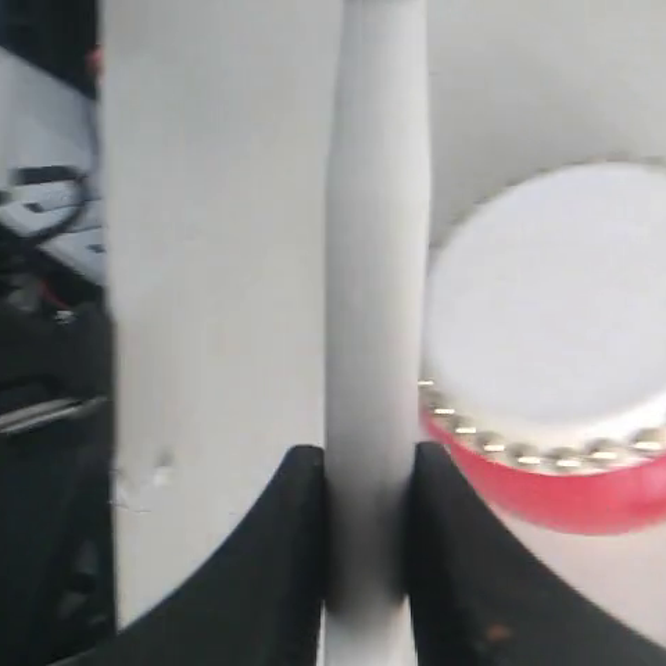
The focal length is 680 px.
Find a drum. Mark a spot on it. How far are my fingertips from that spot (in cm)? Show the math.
Where the fingertips would meet: pixel (368, 499), depth ≈ 12.0 cm
Drum: pixel (607, 366), depth ≈ 21.5 cm
Ahead = object depth - fingertip depth = 21.5 - 12.0 = 9.5 cm
Right of the fingertips ≈ 7.6 cm
Down from the fingertips ≈ -1.5 cm
Total distance = sqrt(ahead^2 + right^2 + down^2) = sqrt(9.5^2 + 7.6^2 + (-1.5)^2) = 12.3 cm
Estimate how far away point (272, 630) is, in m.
0.066
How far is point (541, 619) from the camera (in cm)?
6.8
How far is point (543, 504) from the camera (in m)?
0.234
